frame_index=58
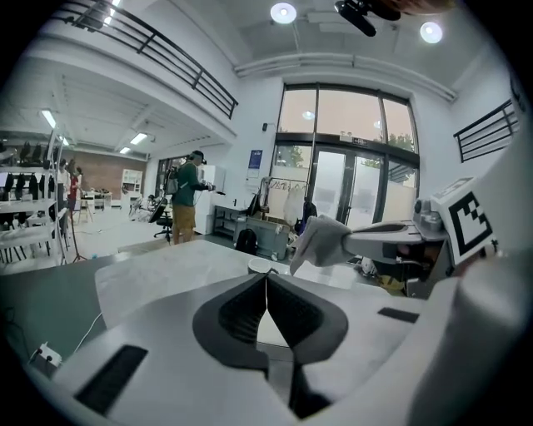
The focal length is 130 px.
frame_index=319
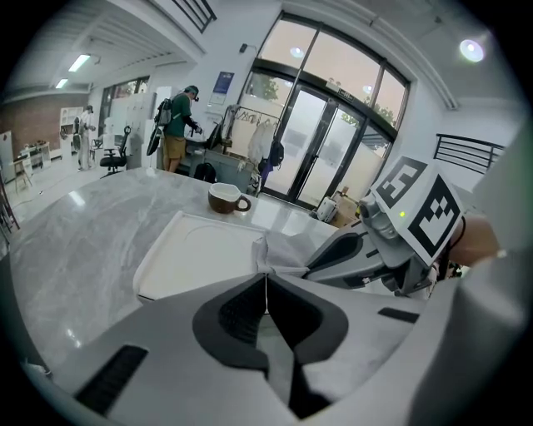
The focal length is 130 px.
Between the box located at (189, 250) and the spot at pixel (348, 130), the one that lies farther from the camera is the spot at pixel (348, 130).
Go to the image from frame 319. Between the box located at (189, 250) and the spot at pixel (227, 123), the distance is 2.68 meters.
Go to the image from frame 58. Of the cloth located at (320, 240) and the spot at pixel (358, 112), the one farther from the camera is the spot at pixel (358, 112).
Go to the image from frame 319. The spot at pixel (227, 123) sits 2.06 meters from the camera.
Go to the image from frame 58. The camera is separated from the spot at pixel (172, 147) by 3.97 meters.
